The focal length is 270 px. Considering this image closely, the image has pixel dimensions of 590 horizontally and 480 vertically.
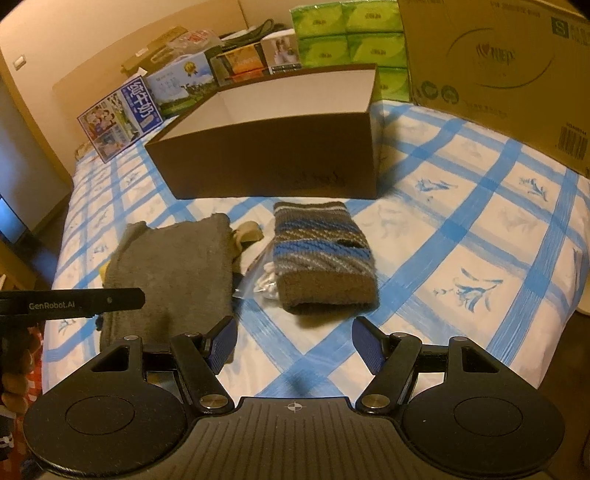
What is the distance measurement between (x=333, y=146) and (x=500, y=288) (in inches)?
9.08

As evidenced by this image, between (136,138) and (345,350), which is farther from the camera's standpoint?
(136,138)

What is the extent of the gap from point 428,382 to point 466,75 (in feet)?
1.621

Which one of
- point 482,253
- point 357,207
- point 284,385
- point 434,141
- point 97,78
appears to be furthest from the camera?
point 97,78

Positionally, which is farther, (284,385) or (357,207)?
(357,207)

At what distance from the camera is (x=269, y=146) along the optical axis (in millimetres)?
313

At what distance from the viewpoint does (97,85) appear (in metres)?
1.068

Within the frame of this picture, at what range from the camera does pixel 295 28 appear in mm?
493

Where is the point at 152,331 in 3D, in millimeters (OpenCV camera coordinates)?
(-130, 71, 223)

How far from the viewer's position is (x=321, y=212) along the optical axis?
294 millimetres

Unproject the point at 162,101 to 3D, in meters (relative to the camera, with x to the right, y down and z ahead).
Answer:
(-0.497, -0.577, 0.839)

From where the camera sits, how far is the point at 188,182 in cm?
40.6

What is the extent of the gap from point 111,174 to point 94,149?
0.649 metres

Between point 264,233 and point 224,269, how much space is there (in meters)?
0.079

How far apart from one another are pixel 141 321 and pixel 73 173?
5.872 feet

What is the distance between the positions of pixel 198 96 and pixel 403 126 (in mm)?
736

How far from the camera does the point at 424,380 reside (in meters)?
0.167

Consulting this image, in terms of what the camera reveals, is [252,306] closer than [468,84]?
Yes

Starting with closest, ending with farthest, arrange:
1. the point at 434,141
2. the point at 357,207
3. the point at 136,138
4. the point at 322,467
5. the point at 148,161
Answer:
1. the point at 322,467
2. the point at 357,207
3. the point at 434,141
4. the point at 148,161
5. the point at 136,138

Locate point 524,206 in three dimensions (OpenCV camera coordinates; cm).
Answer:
(29.3, -6.2, 25.7)

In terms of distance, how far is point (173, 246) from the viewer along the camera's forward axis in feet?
0.928

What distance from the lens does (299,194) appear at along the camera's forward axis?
362mm

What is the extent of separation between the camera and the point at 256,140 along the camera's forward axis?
1.019 ft
